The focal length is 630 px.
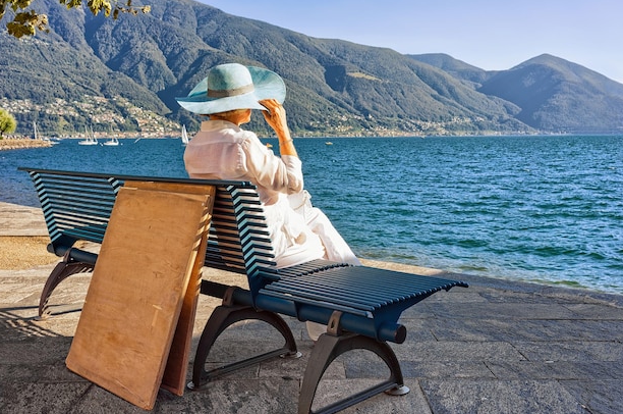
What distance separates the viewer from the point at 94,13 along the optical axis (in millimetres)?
5148

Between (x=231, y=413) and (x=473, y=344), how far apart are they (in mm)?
1842

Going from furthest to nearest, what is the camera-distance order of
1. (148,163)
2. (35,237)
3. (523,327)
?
(148,163), (35,237), (523,327)

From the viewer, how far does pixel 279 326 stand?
3661 millimetres

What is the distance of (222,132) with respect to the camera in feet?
10.7

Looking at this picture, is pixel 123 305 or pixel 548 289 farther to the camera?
pixel 548 289

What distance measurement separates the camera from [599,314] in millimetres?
4986

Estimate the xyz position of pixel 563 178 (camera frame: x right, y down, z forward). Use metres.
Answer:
(18.16, -2.02, 45.71)

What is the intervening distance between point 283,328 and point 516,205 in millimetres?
28884

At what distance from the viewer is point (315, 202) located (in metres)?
30.9

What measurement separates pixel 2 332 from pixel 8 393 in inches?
44.5

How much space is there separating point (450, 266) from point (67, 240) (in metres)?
11.0

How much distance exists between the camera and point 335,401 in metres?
3.13

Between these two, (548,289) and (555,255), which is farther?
(555,255)

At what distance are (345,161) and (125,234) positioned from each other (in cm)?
7025

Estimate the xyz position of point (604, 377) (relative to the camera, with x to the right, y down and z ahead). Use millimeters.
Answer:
(1613, 939, 3498)

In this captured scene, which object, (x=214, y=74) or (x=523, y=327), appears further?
(x=523, y=327)

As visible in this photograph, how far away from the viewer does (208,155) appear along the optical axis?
3.30 m

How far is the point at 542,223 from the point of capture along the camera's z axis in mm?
24295

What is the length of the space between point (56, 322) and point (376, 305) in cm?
285

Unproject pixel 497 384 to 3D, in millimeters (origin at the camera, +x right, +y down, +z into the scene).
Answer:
(975, 932, 3329)

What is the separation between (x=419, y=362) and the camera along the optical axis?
12.3 ft

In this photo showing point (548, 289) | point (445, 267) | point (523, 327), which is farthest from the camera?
point (445, 267)
